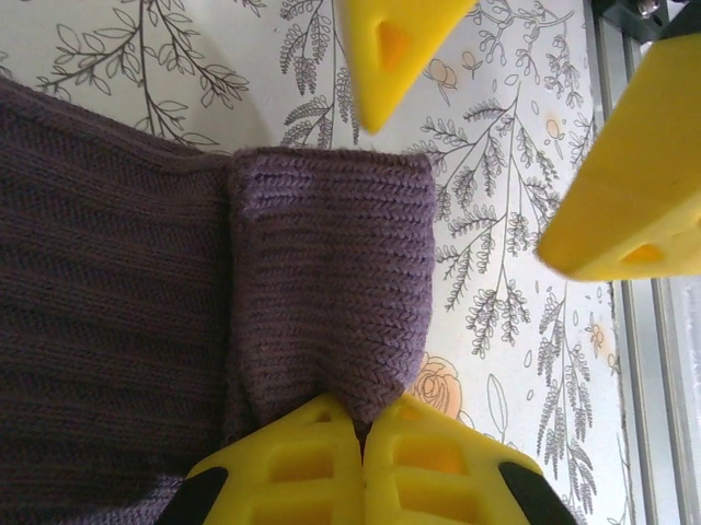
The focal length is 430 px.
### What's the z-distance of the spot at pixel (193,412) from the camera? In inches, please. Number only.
3.4

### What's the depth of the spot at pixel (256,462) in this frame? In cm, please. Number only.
6.5

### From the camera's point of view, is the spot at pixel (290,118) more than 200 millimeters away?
No.

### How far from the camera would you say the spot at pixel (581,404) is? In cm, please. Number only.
17.4

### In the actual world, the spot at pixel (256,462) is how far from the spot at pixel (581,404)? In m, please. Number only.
0.156

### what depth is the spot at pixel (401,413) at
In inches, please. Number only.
3.1

